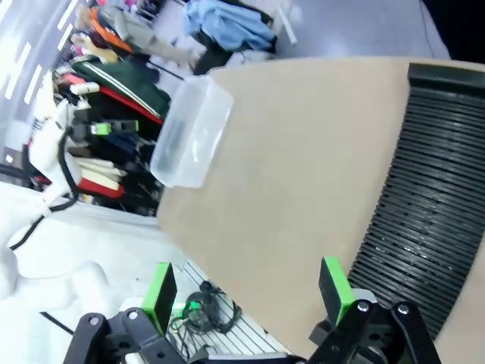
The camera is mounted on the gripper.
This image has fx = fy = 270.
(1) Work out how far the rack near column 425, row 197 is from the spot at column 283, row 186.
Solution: 0.297 m
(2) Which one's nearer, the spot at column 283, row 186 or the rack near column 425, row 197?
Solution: the rack near column 425, row 197
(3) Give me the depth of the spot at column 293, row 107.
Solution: 0.600 m
